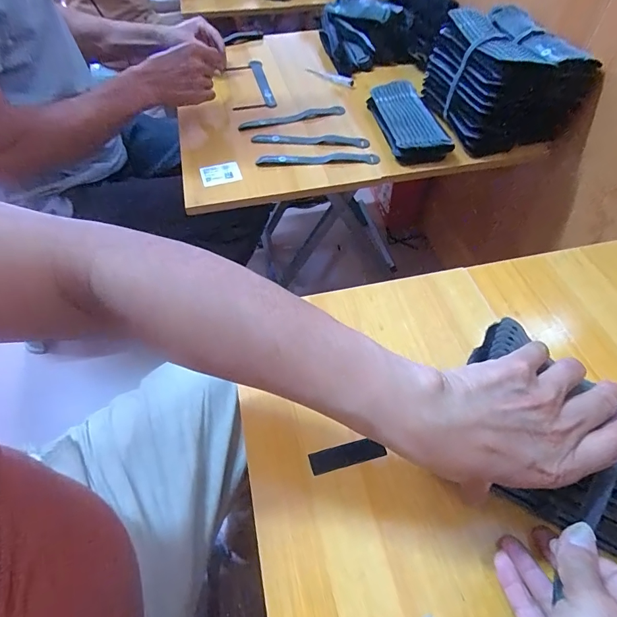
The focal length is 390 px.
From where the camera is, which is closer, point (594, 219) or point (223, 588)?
point (594, 219)

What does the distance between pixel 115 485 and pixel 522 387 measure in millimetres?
395

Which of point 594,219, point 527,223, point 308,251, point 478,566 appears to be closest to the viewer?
point 478,566

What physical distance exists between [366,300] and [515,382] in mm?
222

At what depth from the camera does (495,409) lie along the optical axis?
24.6cm

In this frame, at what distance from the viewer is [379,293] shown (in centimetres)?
46.0

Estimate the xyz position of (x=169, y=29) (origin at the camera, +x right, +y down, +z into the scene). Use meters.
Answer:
(-0.288, -0.578, 0.802)

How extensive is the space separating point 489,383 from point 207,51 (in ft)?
2.077

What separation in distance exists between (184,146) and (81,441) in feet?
2.071

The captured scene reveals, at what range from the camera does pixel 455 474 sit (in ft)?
0.817

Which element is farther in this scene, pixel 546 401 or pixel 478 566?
pixel 478 566

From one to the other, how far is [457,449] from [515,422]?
0.041 m

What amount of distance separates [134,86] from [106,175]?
0.185 m

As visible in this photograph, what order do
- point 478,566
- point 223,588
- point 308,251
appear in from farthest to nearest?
1. point 308,251
2. point 223,588
3. point 478,566

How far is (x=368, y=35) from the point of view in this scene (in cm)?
80.6

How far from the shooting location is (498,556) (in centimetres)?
29.2

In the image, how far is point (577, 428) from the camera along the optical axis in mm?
249

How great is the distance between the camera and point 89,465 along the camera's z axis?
40.5 centimetres

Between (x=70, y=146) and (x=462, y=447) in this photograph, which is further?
(x=70, y=146)

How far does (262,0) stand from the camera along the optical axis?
42.26 inches

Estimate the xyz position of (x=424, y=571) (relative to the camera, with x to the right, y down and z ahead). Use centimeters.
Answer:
(8.9, 20.2, 29.8)

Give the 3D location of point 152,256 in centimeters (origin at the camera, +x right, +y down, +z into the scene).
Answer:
(-9.5, -3.2, 23.6)

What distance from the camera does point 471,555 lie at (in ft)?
0.982
